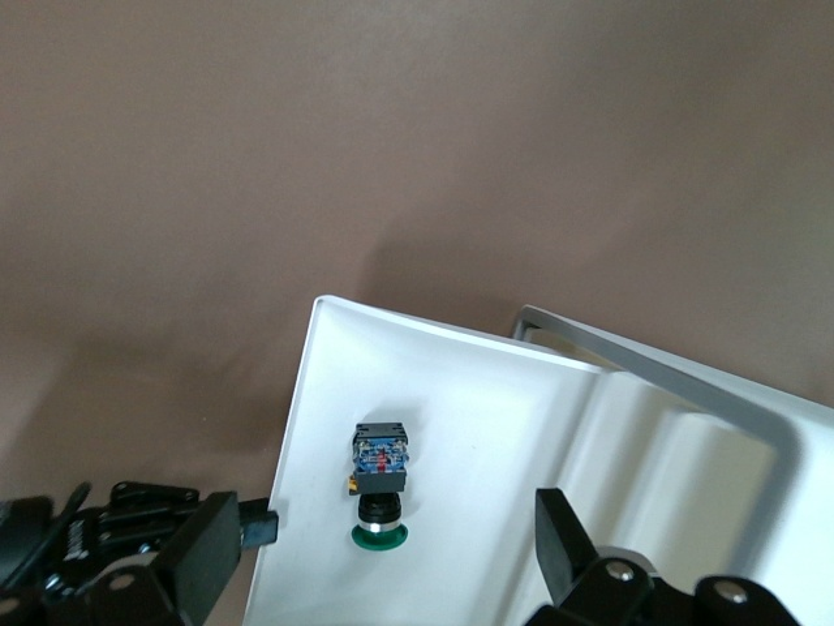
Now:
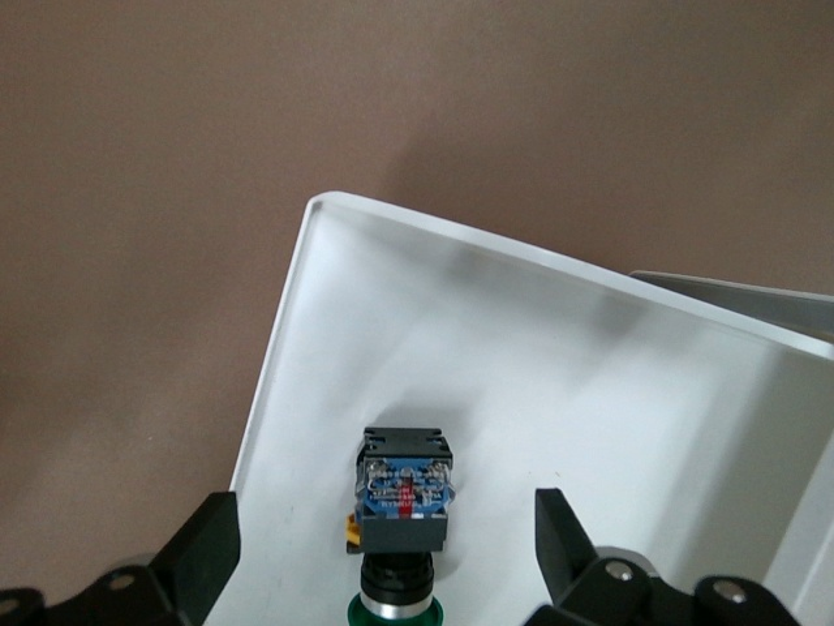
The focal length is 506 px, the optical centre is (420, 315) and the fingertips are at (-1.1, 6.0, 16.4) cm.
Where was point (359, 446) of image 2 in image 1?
[353, 434]
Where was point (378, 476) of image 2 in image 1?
[365, 449]
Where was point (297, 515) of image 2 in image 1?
[318, 480]
